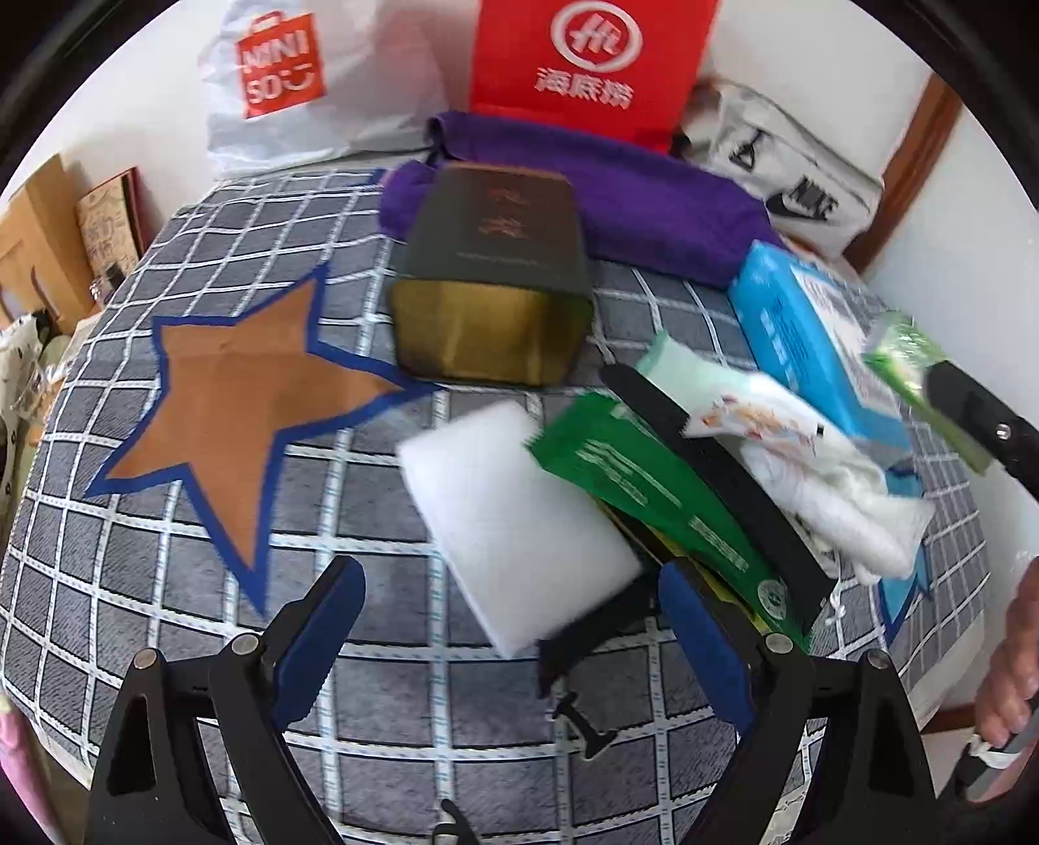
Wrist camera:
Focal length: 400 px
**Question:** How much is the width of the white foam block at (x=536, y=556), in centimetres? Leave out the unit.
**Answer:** 4.4

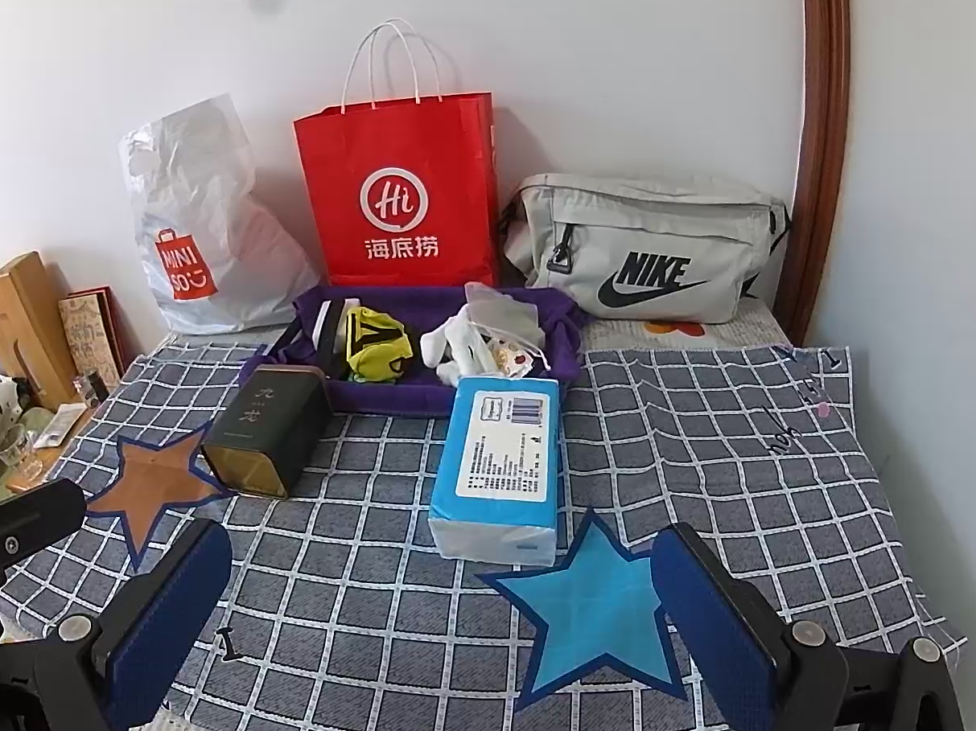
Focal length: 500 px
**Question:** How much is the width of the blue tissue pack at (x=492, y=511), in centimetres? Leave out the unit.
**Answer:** 8.7

